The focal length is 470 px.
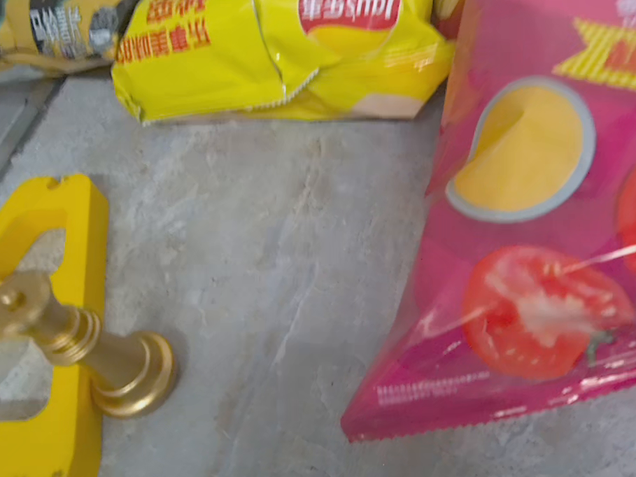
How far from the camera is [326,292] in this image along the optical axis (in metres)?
0.194

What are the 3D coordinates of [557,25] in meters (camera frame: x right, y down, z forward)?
(0.069, -0.058, 0.125)

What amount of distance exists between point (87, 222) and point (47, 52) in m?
0.091

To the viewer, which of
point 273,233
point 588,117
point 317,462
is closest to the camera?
point 588,117

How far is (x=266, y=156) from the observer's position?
240 millimetres

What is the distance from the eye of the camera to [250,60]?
205mm

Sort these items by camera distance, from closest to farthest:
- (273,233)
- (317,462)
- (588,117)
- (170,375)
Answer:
(588,117) → (317,462) → (170,375) → (273,233)

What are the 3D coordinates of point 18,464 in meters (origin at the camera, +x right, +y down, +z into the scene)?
(-0.097, 0.070, 0.175)

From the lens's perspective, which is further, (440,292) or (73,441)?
(73,441)

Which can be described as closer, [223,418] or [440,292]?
[440,292]

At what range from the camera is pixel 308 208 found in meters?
0.217

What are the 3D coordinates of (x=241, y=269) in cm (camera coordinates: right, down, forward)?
(-3.1, 1.3, 21.0)

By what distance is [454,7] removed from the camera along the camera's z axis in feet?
0.614

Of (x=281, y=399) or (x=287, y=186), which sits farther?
(x=287, y=186)

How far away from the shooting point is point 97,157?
0.270m

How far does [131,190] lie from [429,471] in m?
0.186

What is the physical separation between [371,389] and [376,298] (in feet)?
0.221

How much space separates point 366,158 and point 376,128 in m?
0.019

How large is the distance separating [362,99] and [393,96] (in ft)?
0.049

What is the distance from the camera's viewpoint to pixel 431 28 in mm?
181

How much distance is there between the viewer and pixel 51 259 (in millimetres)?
237

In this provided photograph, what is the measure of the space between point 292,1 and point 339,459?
0.157 m

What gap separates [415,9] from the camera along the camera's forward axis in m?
0.175
